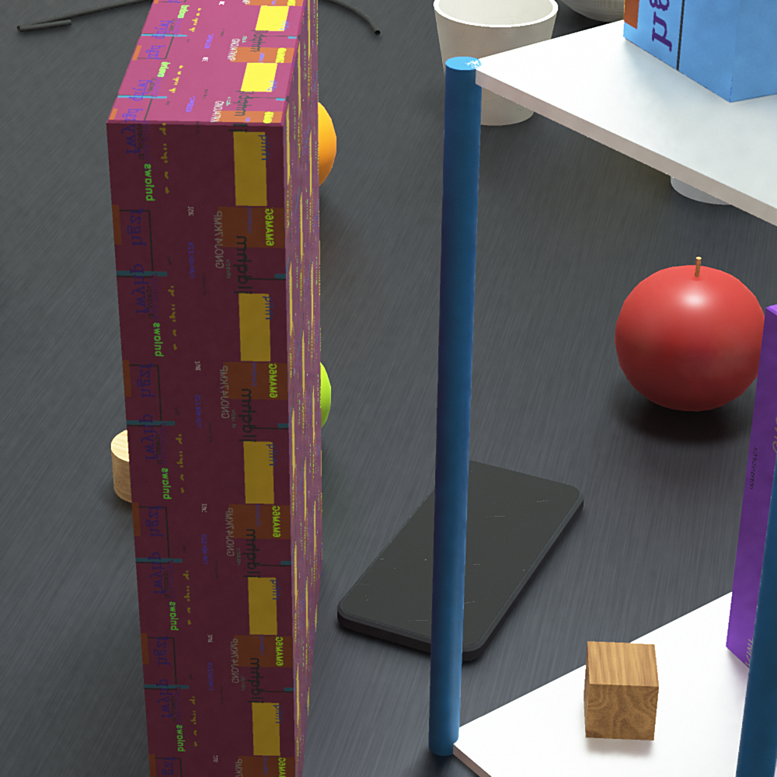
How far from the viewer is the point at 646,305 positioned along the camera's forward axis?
3.297 ft

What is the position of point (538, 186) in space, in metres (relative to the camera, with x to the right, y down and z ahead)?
(0.098, -0.132, 1.281)

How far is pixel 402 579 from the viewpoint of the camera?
88.9 cm

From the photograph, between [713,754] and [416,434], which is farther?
[416,434]

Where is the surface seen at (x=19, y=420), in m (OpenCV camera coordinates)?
(-0.191, 0.017, 1.021)

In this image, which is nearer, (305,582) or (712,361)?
(305,582)

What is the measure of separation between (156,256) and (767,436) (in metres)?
0.28

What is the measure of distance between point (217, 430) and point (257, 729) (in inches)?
5.11

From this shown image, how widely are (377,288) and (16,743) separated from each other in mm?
431

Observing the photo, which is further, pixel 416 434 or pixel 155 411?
pixel 416 434

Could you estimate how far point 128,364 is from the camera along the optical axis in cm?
65.2

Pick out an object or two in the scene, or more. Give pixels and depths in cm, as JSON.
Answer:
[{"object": "cube", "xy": [621, 691], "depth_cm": 78.7}]

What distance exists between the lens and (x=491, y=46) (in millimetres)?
1328

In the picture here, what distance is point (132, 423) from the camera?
66.3 cm

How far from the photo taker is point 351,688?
0.83 meters

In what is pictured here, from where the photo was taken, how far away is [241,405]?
2.162 ft

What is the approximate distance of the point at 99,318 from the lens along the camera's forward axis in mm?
1119

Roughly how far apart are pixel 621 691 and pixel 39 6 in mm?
966
